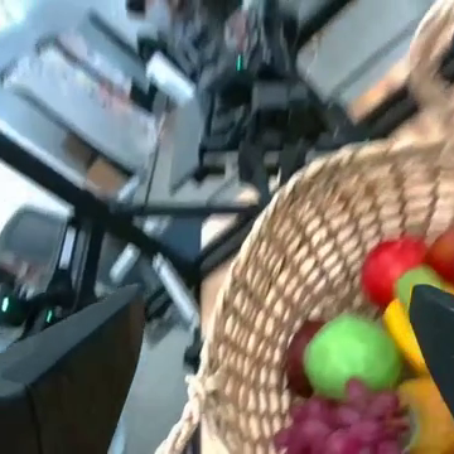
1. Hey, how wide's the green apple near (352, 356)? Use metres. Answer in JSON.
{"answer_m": 0.057}
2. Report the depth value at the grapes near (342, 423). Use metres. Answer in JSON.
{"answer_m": 0.296}
